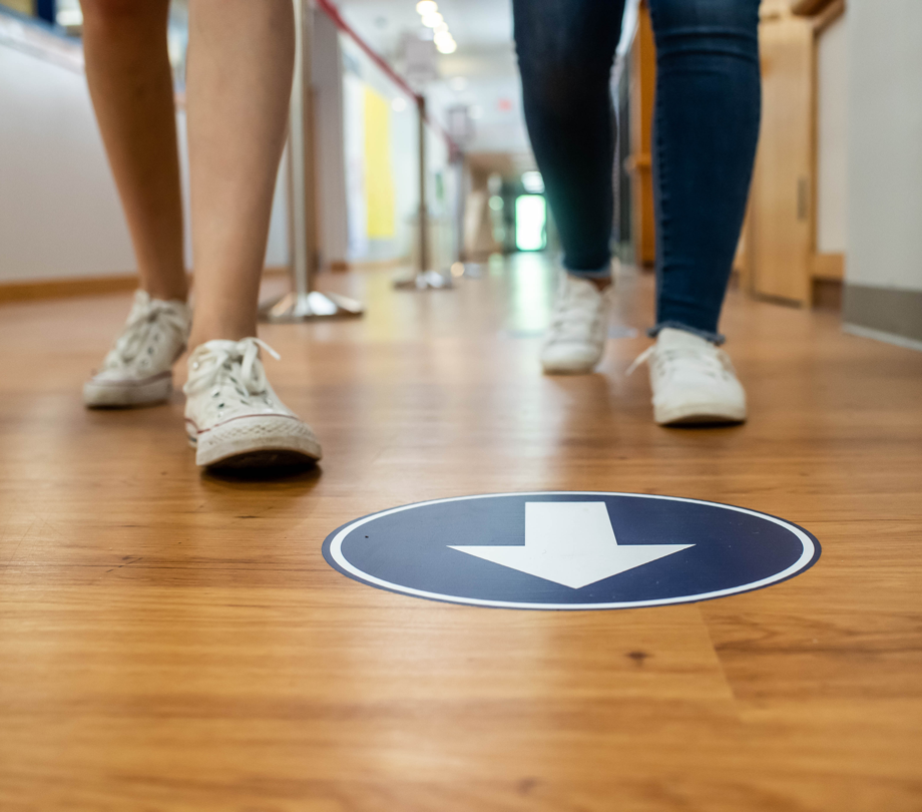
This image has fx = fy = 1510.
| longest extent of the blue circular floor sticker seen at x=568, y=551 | 1.1 ft. |
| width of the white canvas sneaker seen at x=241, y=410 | 0.3 ft. |
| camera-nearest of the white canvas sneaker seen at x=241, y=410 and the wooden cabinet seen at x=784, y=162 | The white canvas sneaker. |
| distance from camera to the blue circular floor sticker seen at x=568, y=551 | 3.3 ft. |
